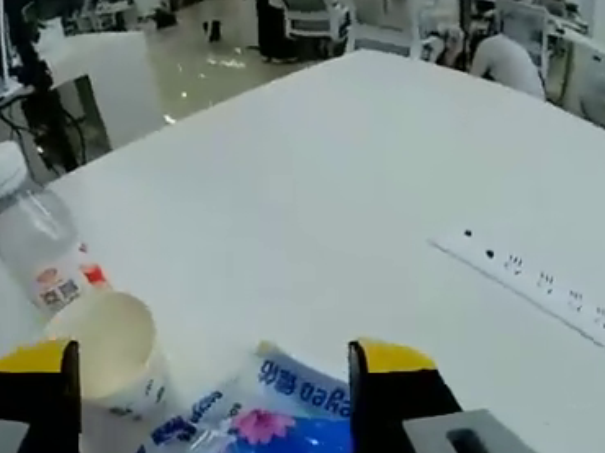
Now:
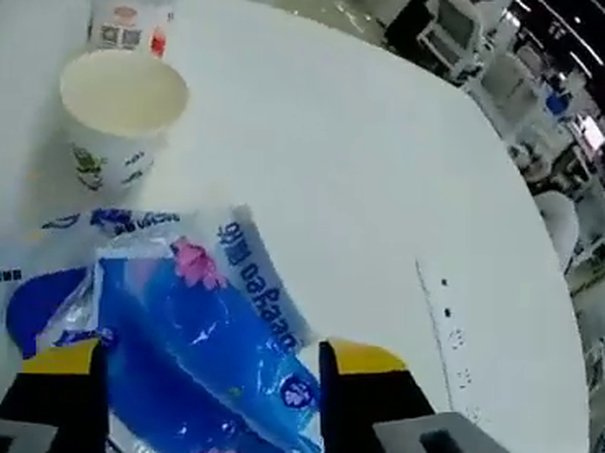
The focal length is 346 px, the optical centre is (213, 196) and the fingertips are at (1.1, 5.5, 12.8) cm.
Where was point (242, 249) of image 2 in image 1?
[287, 377]
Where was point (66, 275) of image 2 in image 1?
out of view
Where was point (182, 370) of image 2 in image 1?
out of view
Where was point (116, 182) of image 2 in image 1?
[151, 406]
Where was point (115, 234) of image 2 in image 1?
[181, 445]
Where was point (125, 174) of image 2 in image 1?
[152, 398]
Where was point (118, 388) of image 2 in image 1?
out of view
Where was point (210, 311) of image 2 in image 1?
[300, 451]
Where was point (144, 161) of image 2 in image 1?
[158, 380]
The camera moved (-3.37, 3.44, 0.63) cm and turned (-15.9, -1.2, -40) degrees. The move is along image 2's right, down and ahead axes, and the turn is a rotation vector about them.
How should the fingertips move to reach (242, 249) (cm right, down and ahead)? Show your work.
In image 1: (287, 377)
Lens distortion: too large to triangulate
Depth by eye ~ 21.6 cm
Right of the camera = (x - centre x) * depth / focal length = (242 - 213) * 21.6 / 346 = 1.8 cm
Down from the camera = (y - centre y) * depth / focal length = (249 - 196) * 21.6 / 346 = 3.3 cm
From the fingertips = (right, down, depth) - fingertips = (1.8, 3.3, 21.6) - (1.1, 5.5, 12.8) = (0.7, -2.2, 8.8) cm
Would the fingertips close on that exact spot? no
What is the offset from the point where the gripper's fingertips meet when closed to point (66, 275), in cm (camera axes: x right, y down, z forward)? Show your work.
In image 1: out of view, so can't triangulate
Depth by eye ~ 17.9 cm
Right of the camera ~ -8.3 cm
Down from the camera ~ 4.4 cm
From the fingertips = (right, down, depth) - fingertips = (-8.3, 4.4, 17.9) - (1.1, 5.5, 12.8) = (-9.4, -1.1, 5.1) cm
Would the fingertips close on that exact spot? no
